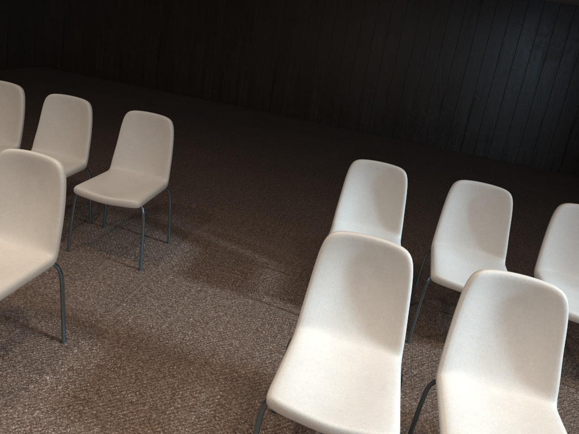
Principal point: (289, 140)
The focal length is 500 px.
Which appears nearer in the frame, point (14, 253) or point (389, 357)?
point (389, 357)

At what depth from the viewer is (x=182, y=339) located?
2559 millimetres

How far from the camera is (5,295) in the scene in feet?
6.53

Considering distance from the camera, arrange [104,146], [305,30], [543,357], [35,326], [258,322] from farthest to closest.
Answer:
[305,30] → [104,146] → [258,322] → [35,326] → [543,357]

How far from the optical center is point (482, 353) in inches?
75.3

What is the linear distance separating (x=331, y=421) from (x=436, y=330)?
5.31ft

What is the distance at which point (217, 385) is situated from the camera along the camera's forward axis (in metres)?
2.29

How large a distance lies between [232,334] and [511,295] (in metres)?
1.47

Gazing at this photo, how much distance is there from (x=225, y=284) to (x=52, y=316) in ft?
3.28

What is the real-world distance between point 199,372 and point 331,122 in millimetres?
6229

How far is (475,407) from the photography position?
1.78m

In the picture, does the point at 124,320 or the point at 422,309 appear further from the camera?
the point at 422,309

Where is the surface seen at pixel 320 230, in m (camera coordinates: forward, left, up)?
(4.16, -0.26, -0.75)

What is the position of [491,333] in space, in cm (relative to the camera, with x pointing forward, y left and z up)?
(191, -78, -75)

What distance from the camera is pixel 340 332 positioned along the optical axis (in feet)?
6.64

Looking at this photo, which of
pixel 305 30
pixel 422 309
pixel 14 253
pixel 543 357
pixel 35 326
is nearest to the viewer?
pixel 543 357

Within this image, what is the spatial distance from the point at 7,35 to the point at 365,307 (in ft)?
27.9

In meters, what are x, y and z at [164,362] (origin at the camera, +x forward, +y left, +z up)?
(2.39, 0.60, -1.07)

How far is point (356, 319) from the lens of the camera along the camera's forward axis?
6.65 ft

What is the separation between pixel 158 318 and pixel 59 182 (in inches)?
37.7

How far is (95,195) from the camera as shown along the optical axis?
119 inches

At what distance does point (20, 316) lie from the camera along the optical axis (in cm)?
254

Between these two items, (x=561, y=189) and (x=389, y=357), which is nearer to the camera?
(x=389, y=357)
